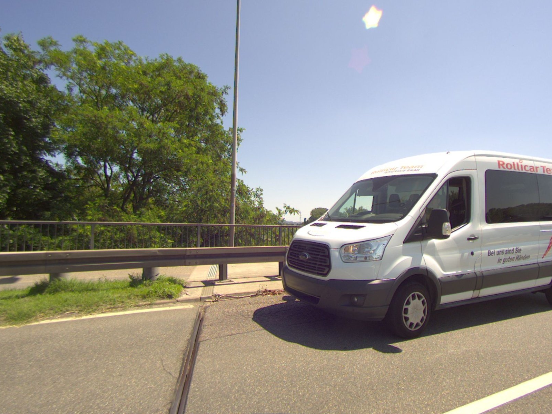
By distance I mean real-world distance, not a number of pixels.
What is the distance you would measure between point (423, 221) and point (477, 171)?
126 cm

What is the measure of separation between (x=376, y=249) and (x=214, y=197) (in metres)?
6.61

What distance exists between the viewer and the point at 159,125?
391 inches

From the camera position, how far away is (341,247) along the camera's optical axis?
4.65m

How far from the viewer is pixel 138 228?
9018 millimetres

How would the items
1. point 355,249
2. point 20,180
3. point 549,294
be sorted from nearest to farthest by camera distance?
point 355,249, point 549,294, point 20,180

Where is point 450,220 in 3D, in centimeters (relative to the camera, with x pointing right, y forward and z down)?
(224, 436, 17)

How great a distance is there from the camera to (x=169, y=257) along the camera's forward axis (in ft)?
18.9

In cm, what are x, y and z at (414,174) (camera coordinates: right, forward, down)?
(214, 526, -48)

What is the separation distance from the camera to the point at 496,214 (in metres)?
4.92

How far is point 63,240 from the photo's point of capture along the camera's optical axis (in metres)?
8.08

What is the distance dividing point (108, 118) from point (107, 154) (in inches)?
153

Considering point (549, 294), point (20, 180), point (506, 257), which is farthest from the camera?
point (20, 180)

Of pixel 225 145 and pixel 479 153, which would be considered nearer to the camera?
pixel 479 153

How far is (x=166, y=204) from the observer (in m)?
10.3

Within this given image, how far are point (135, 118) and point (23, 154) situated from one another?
368cm

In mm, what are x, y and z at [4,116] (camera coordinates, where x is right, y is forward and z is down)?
(-8999, 11302, -2872)

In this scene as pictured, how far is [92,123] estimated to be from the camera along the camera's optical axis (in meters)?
9.98

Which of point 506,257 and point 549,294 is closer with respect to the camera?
point 506,257

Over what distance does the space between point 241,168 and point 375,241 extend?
1137 centimetres

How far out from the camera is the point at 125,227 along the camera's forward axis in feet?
27.5

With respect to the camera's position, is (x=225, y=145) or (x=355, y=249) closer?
(x=355, y=249)

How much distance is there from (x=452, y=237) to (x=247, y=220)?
786 cm
